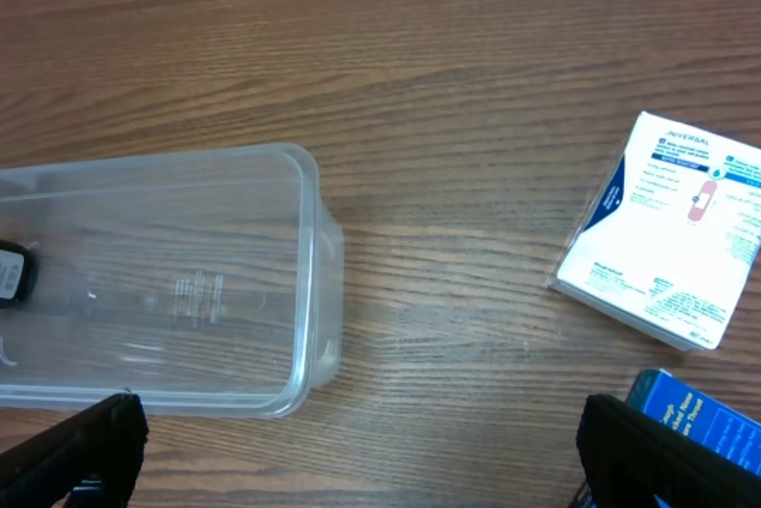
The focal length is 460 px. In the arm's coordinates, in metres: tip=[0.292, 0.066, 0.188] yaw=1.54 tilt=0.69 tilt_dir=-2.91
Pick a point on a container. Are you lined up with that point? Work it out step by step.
Container: pixel (310, 282)
Spot straight below the gripper: (425, 382)
Offset right in the image: about -0.044 m
Offset up in the image: about 0.048 m
Image right, in the arm's axes = (cos(yaw), sin(yaw)) = (cos(1.54), sin(1.54)) = (0.031, 1.000)
Image up, in the arm's axes = (-sin(yaw), cos(yaw)) = (-1.000, 0.031)
Move = offset right * image right + offset up * image up = -0.044 * (0.031, 1.000) + 0.048 * (-1.000, 0.031) = (-0.049, -0.043) m
Target = tip + move = (0.292, 0.066) + (-0.049, -0.043) = (0.243, 0.023) m
Length of the move = sqrt((-0.049)^2 + (-0.043)^2) = 0.065 m
Lined up (within 0.02 m)? 0.065 >= 0.02, so no
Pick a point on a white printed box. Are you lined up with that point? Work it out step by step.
White printed box: pixel (677, 232)
Spot straight below the gripper: (425, 382)
Offset right in the image: about 0.135 m
Offset up in the image: about 0.077 m
Image right, in the arm's axes = (cos(yaw), sin(yaw)) = (cos(1.54), sin(1.54)) = (0.031, 1.000)
Image up, in the arm's axes = (-sin(yaw), cos(yaw)) = (-1.000, 0.031)
Move = offset right * image right + offset up * image up = 0.135 * (0.031, 1.000) + 0.077 * (-1.000, 0.031) = (-0.073, 0.137) m
Target = tip + move = (0.292, 0.066) + (-0.073, 0.137) = (0.219, 0.203) m
Length of the move = sqrt((-0.073)^2 + 0.137^2) = 0.155 m
Lined up (within 0.02 m)? 0.155 >= 0.02, so no
